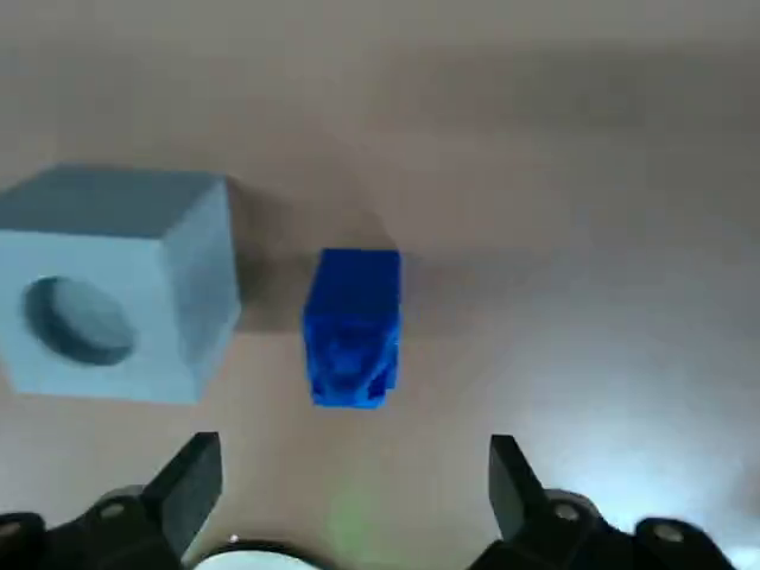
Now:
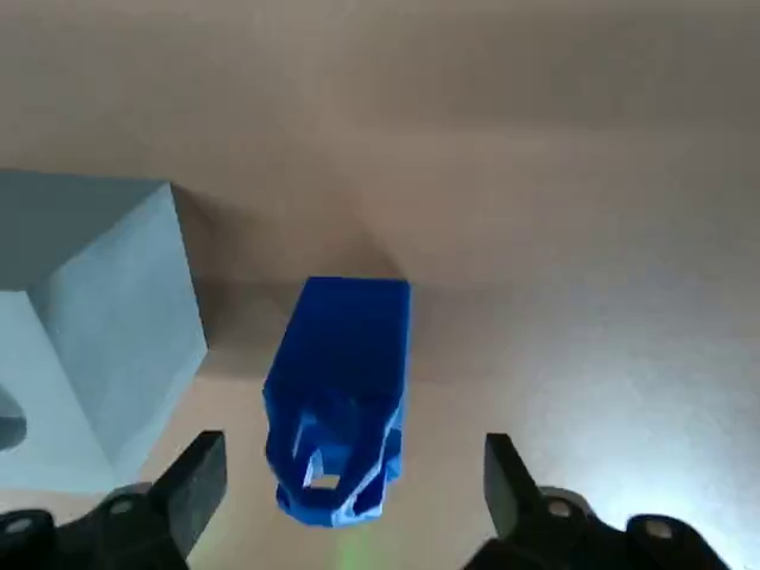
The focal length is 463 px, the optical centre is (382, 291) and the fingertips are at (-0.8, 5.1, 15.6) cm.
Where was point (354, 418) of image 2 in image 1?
[362, 341]
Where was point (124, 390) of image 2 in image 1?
[197, 324]
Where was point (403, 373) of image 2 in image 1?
[397, 313]
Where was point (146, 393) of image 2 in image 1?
[208, 332]
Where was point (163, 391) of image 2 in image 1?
[217, 333]
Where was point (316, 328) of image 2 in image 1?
[337, 280]
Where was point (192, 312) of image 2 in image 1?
[232, 280]
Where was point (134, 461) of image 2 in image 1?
[202, 381]
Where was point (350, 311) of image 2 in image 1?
[360, 270]
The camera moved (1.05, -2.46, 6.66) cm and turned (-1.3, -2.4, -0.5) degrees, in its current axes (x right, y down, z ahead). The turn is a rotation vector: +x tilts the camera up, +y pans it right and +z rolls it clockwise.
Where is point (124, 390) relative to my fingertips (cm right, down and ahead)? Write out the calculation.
Same point in image 1: (197, 324)
Lens distortion: small
Corrected for the turn = (197, 324) rotated by (1.3, 2.4, 0.5) degrees = (219, 312)
Shift in x = 219 - 124 = 95 px
Pixels from centre = 219 - 382 = -163 px
Depth = (focal length * move right - pixels from centre * move ahead) / shift = (463 * 1.05 - (-163) * 6.66) / 95 = (486.15 - (-1085.58)) / 95 = 1571.73 / 95 = 16.5 cm
Right of the camera ≈ -9.3 cm
Down from the camera ≈ 3.6 cm
Offset = (right, down, depth) - fingertips = (-9.3, 3.6, 16.5) - (-0.8, 5.1, 15.6) = (-8.5, -1.5, 0.9) cm
Between the fingers? no
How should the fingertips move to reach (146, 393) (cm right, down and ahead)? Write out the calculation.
Same point in image 1: (208, 332)
Lens distortion: small
Corrected for the turn = (208, 332) rotated by (1.3, 2.4, 0.5) degrees = (230, 319)
Shift in x = 230 - 146 = 84 px
Pixels from centre = 230 - 382 = -152 px
Depth = (focal length * move right - pixels from centre * move ahead) / shift = (463 * 1.05 - (-152) * 6.66) / 84 = (486.15 - (-1012.32)) / 84 = 1498.47 / 84 = 17.8 cm
Right of the camera = (x - centre x) * depth / focal length = (146 - 382) * 17.8 / 463 = -9.1 cm
Down from the camera = (y - centre y) * depth / focal length = (393 - 291) * 17.8 / 463 = 3.9 cm
Offset = (right, down, depth) - fingertips = (-9.1, 3.9, 17.8) - (-0.8, 5.1, 15.6) = (-8.3, -1.2, 2.2) cm
Between the fingers? no
